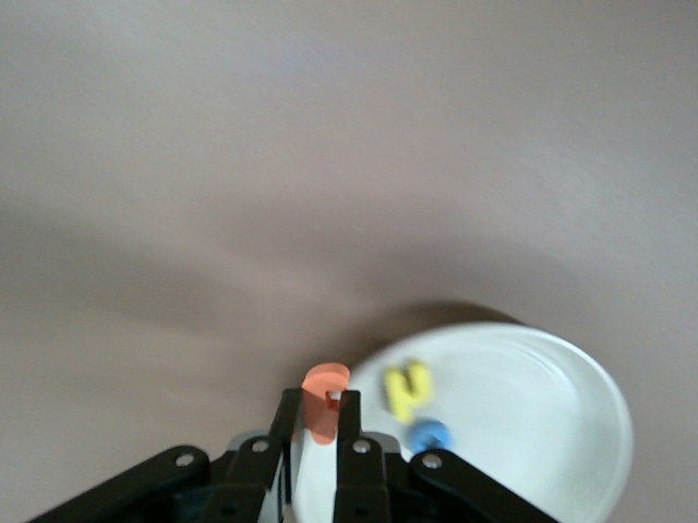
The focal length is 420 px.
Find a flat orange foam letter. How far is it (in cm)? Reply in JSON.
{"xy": [323, 401], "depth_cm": 15.4}
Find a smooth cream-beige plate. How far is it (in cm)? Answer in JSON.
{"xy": [545, 437], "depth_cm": 26.4}
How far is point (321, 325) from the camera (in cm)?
23.3
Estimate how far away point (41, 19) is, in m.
0.18
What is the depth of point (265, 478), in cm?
10.4
